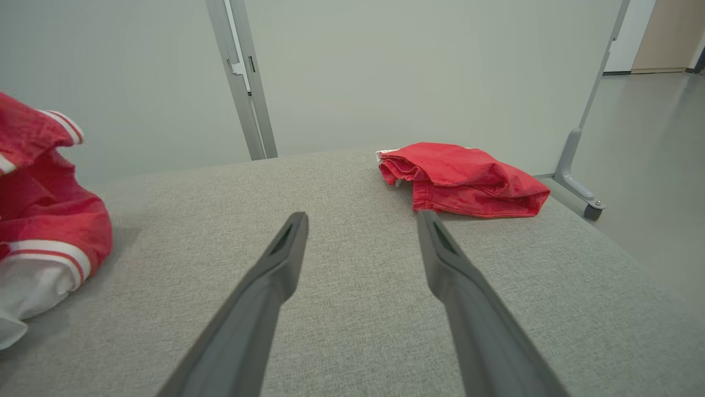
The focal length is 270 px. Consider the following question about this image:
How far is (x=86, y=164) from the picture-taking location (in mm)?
697

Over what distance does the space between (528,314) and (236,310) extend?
0.728ft

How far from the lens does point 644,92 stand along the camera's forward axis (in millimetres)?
2196

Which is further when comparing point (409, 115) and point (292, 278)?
point (409, 115)

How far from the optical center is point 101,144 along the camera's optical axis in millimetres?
678

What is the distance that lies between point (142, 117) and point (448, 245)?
0.826 metres

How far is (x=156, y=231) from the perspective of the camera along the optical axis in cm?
29.7

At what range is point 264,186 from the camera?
370 millimetres

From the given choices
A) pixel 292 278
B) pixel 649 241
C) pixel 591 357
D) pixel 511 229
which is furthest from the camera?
pixel 649 241

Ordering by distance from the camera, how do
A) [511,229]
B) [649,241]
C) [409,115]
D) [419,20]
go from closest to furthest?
1. [511,229]
2. [419,20]
3. [409,115]
4. [649,241]

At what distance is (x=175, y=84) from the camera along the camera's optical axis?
0.639 m

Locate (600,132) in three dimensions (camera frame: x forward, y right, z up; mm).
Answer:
(1632, 1534, 404)

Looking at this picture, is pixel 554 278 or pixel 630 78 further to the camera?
pixel 630 78

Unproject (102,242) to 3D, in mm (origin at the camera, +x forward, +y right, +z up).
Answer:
(244, -232, -41)

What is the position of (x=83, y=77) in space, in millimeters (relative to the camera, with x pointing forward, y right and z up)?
(595, -617, 277)

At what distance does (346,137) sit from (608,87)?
2.915 m

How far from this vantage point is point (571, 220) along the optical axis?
0.305 m

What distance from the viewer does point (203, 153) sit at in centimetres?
73.5

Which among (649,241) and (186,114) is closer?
(186,114)

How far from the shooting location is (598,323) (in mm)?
197

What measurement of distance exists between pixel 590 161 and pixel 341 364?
1.709 meters

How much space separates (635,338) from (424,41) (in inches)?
27.31

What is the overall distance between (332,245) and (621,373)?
0.232m
